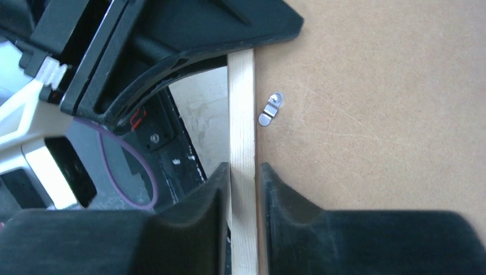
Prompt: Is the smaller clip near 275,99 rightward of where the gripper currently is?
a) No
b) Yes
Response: b

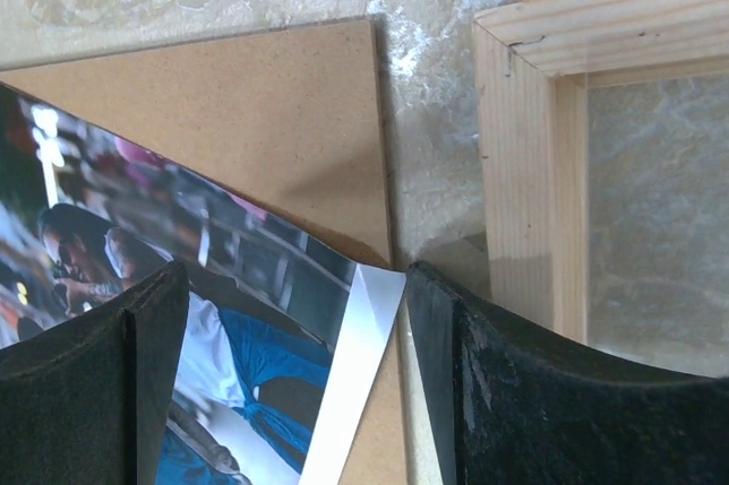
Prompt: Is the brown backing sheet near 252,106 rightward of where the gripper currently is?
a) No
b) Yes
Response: a

